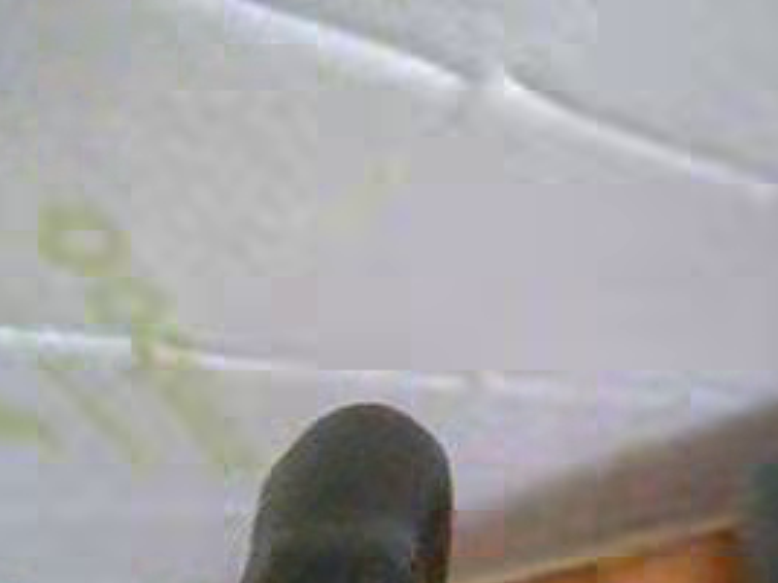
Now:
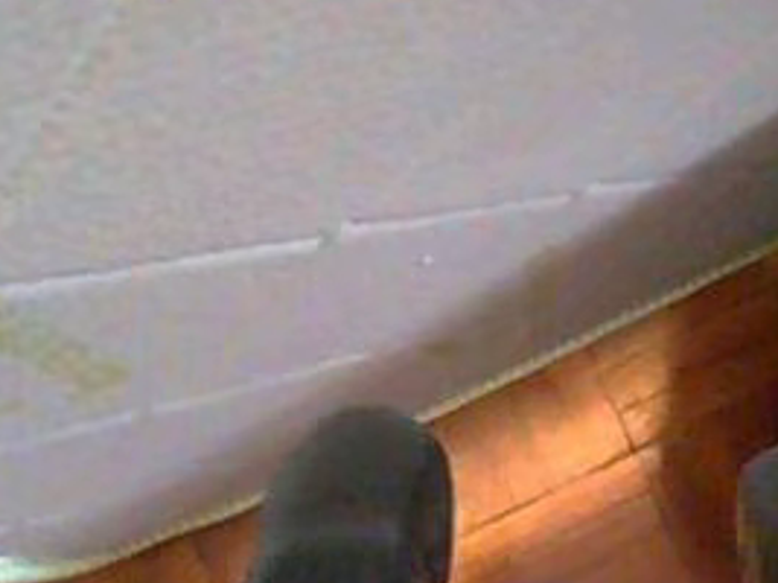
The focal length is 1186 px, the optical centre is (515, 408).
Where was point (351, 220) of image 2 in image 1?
[499, 370]
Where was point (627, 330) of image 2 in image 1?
[681, 546]
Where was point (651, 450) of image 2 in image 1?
out of view
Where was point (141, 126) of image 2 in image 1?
[380, 243]
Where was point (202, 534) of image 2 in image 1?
out of view
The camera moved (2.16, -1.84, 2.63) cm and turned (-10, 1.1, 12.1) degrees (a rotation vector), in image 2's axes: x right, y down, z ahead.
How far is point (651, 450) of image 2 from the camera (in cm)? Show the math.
In image 1: out of view, so can't triangulate
Estimated depth: about 66.3 cm
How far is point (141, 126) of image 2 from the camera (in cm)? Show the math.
In image 1: (380, 243)
Lens distortion: small
Corrected for the turn = (380, 243) rotated by (10, -1.1, -12.1) degrees = (296, 62)
Shift in x = 296 - 141 = 155 px
Pixels from centre = 296 - 515 = -219 px
Depth = (focal length * move right - pixels from centre * move ahead) / shift = (1186 * 2.16 - (-219) * 2.63) / 155 = (2561.76 - (-575.97)) / 155 = 3137.73 / 155 = 20.2 cm
